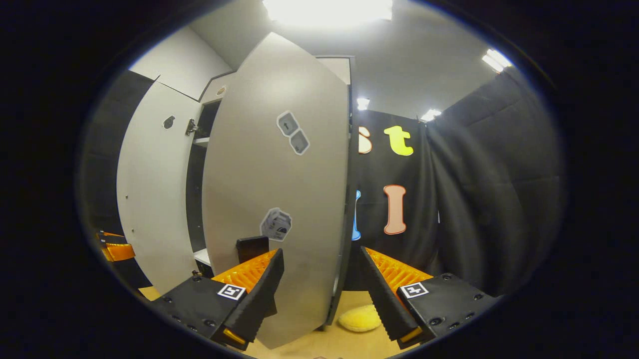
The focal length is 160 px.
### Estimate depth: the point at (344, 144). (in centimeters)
The distance from the camera to the point at (344, 144) is 30.3 centimeters.

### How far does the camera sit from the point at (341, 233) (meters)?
The point at (341, 233) appears at a camera distance of 0.306 meters.

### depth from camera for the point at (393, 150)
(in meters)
The point at (393, 150) lies at roughly 0.931 meters from the camera.

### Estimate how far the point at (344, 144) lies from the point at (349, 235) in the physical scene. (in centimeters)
The actual distance between the point at (349, 235) and the point at (344, 144) is close to 20.7 centimeters.

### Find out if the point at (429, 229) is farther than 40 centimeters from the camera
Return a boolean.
true

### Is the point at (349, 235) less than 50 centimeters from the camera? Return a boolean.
true

